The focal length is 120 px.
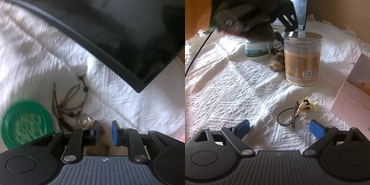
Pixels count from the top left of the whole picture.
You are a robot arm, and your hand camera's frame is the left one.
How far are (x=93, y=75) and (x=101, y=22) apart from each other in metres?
0.106

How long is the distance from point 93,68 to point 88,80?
0.026m

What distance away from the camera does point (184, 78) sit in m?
0.228

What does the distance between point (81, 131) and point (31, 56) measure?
0.590ft

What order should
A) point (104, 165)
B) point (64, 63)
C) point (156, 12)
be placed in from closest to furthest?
point (104, 165) → point (156, 12) → point (64, 63)

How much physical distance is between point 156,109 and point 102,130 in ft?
0.407

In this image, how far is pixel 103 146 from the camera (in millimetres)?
220

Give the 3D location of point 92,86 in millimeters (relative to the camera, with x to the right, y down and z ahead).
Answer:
(1, -12, 237)

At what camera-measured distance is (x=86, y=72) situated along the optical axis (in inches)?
9.41

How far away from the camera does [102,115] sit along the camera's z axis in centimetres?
23.0

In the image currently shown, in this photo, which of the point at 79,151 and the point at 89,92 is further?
the point at 89,92

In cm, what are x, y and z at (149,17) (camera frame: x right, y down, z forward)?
(6.6, -9.3, 11.3)

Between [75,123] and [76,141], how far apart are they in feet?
0.445

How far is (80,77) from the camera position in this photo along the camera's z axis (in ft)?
0.780

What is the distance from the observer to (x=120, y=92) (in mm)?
235

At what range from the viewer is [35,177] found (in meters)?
0.040

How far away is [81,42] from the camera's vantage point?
18.2 centimetres

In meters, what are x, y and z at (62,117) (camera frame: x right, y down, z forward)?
(-0.055, 0.044, 0.209)

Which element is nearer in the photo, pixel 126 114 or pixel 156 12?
pixel 156 12

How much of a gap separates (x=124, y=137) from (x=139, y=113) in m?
0.153

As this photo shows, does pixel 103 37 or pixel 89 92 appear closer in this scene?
pixel 103 37

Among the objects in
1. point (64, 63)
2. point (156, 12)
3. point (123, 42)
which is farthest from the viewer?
point (64, 63)

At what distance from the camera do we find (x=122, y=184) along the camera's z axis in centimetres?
3.8
